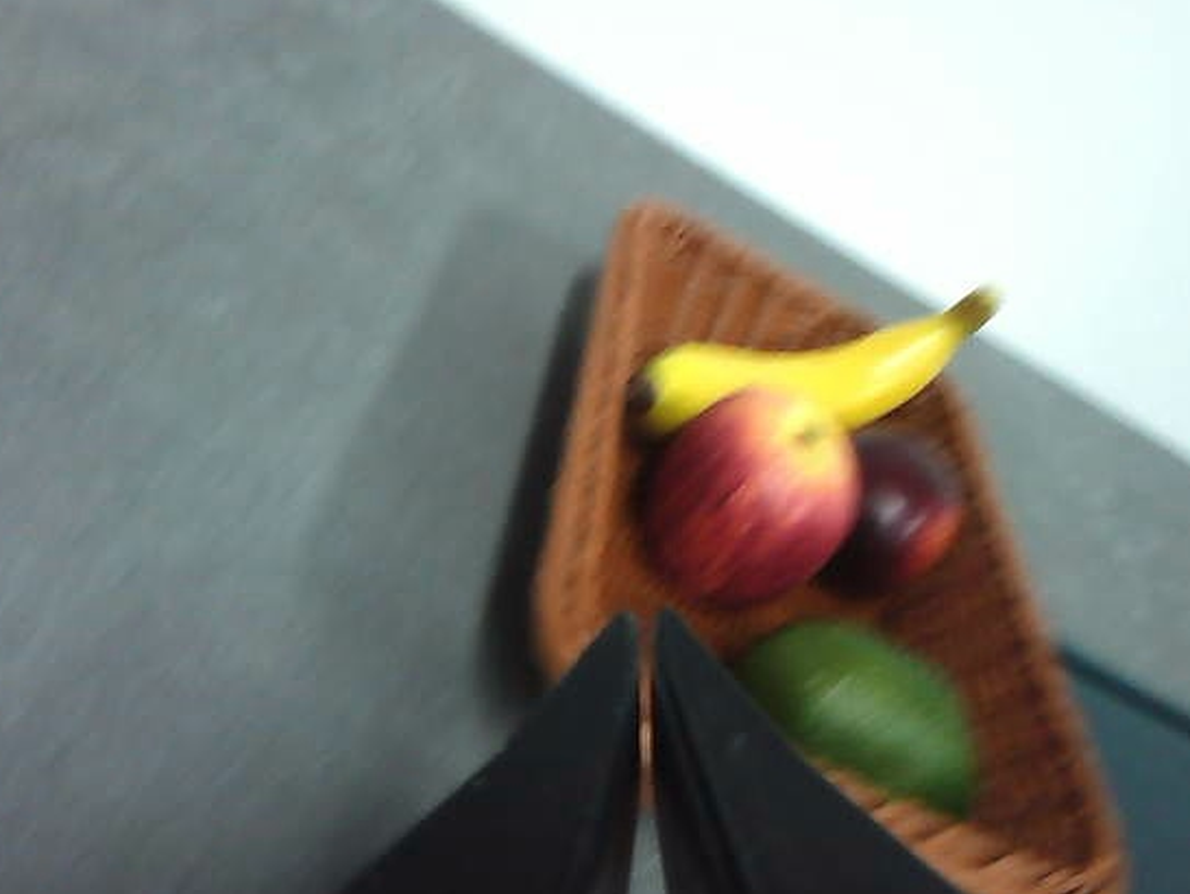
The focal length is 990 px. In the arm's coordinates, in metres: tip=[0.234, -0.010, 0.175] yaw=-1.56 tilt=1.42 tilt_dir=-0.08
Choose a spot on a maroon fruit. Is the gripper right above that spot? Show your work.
Maroon fruit: pixel (907, 511)
Going straight down, the gripper lands: below the picture
Gap right in the picture ≈ 0.158 m
Gap up in the picture ≈ 0.218 m
Picture right, in the arm's axes = (cos(yaw), sin(yaw)) = (cos(-1.56), sin(-1.56)) = (0.011, -1.000)
Picture up, in the arm's axes = (-sin(yaw), cos(yaw)) = (1.000, 0.011)
Move = gap right × picture right + gap up × picture up = 0.158 × (0.011, -1.000) + 0.218 × (1.000, 0.011) = (0.220, -0.156) m
New position = tip + move = (0.234, -0.010) + (0.220, -0.156) = (0.454, -0.166) m
Distance to move = √(0.220² + (-0.156)²) = 0.270 m
Lined up (within 0.02 m)? 0.270 ≥ 0.02, so no
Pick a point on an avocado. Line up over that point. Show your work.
Avocado: pixel (870, 707)
Going straight down, the gripper lands: below the picture
Gap right in the picture ≈ 0.121 m
Gap up in the picture ≈ 0.111 m
Picture right, in the arm's axes = (cos(yaw), sin(yaw)) = (cos(-1.56), sin(-1.56)) = (0.011, -1.000)
Picture up, in the arm's axes = (-sin(yaw), cos(yaw)) = (1.000, 0.011)
Move = gap right × picture right + gap up × picture up = 0.121 × (0.011, -1.000) + 0.111 × (1.000, 0.011) = (0.112, -0.120) m
New position = tip + move = (0.234, -0.010) + (0.112, -0.120) = (0.346, -0.130) m
Distance to move = √(0.112² + (-0.120)²) = 0.164 m
Lined up before moving (within 0.02 m)? 0.164 ≥ 0.02, so no
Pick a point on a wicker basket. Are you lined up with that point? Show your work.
Wicker basket: pixel (589, 469)
Going straight down, the gripper lands: below the picture
Gap right in the picture ≈ 0.025 m
Gap up in the picture ≈ 0.155 m
Picture right, in the arm's axes = (cos(yaw), sin(yaw)) = (cos(-1.56), sin(-1.56)) = (0.011, -1.000)
Picture up, in the arm's axes = (-sin(yaw), cos(yaw)) = (1.000, 0.011)
Move = gap right × picture right + gap up × picture up = 0.025 × (0.011, -1.000) + 0.155 × (1.000, 0.011) = (0.155, -0.023) m
New position = tip + move = (0.234, -0.010) + (0.155, -0.023) = (0.389, -0.033) m
Distance to move = √(0.155² + (-0.023)²) = 0.157 m
Lined up (within 0.02 m)? 0.157 ≥ 0.02, so no
